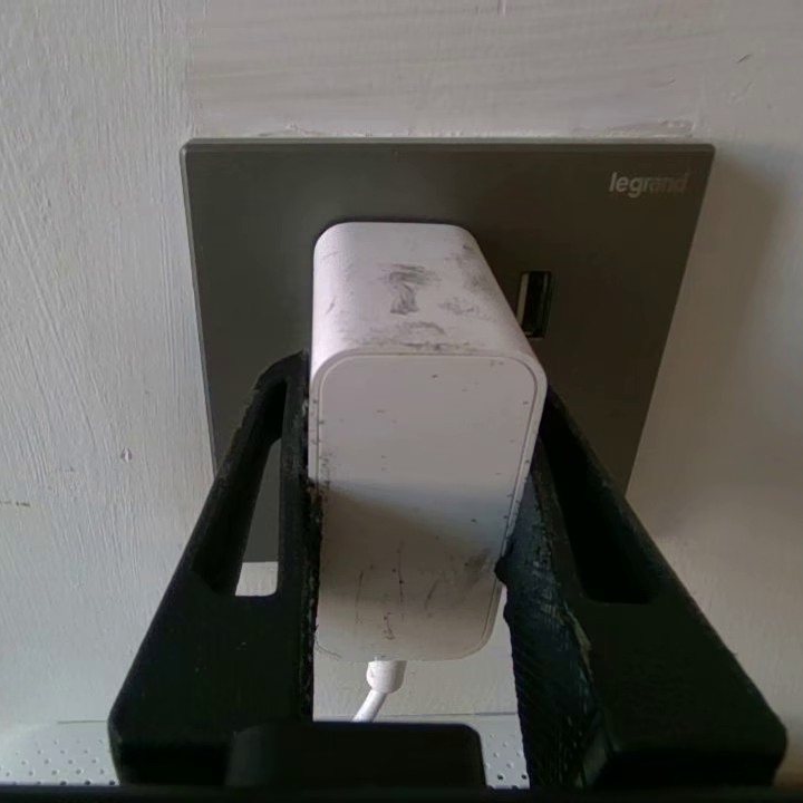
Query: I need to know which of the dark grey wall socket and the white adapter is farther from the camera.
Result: The dark grey wall socket.
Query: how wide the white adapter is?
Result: 2.9 centimeters.
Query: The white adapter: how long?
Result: 7.1 centimeters.
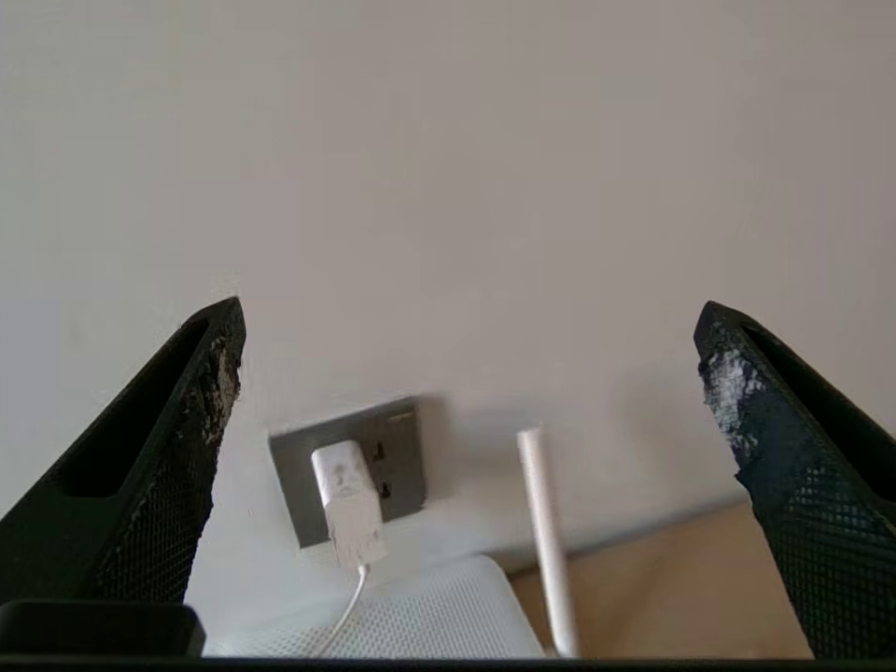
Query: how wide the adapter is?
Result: 3.0 centimeters.
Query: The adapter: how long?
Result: 7.2 centimeters.
